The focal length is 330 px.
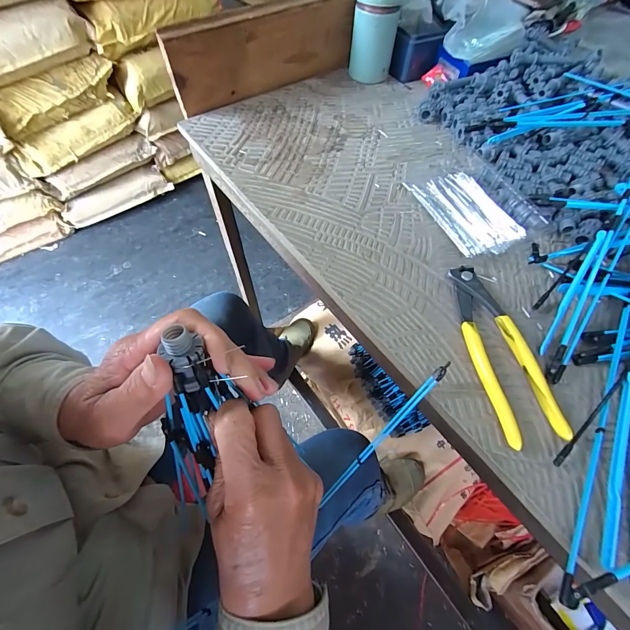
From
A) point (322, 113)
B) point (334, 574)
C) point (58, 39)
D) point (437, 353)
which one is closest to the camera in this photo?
point (437, 353)

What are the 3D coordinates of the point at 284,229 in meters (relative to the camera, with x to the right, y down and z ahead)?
(-0.033, -0.093, 0.361)

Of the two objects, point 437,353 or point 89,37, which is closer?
point 437,353

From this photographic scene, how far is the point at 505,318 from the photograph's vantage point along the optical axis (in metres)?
0.295

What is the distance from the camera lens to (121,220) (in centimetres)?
135.5

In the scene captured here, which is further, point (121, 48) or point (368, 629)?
point (121, 48)

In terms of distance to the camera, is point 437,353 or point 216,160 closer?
point 437,353

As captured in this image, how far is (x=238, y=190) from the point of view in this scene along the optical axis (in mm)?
396

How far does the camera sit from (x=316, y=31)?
482 mm

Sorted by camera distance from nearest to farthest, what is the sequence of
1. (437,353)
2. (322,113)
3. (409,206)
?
1. (437,353)
2. (409,206)
3. (322,113)

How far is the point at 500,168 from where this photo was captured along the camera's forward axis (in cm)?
40.0

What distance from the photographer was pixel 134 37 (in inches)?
40.10

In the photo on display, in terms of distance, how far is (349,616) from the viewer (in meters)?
0.742

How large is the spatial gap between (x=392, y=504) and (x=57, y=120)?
4.903 feet

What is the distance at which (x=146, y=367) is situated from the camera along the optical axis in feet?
0.538

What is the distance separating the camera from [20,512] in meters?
0.181

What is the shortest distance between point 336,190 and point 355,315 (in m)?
0.173

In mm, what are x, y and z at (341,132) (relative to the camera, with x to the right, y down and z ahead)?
(38, -253, 460)

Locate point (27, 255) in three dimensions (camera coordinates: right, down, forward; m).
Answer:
(-1.086, -0.226, 1.249)

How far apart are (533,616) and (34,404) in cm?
88.0

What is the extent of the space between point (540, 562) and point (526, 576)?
0.129 feet

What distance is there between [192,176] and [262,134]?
1.176 m

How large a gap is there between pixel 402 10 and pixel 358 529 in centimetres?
106.5
